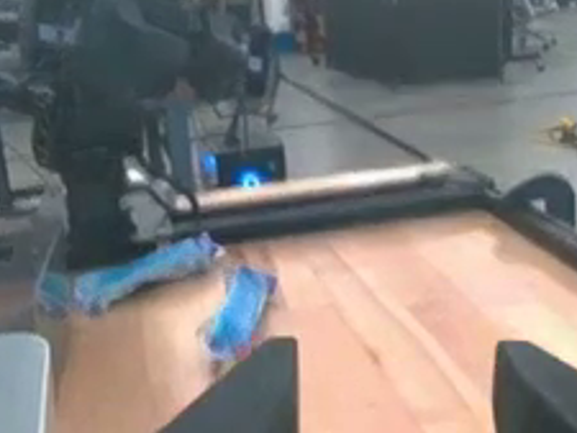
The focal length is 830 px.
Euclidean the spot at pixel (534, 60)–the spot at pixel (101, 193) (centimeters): 532
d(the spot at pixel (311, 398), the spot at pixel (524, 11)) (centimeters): 537
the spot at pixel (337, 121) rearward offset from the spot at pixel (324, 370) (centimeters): 422
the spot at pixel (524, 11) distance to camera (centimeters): 543
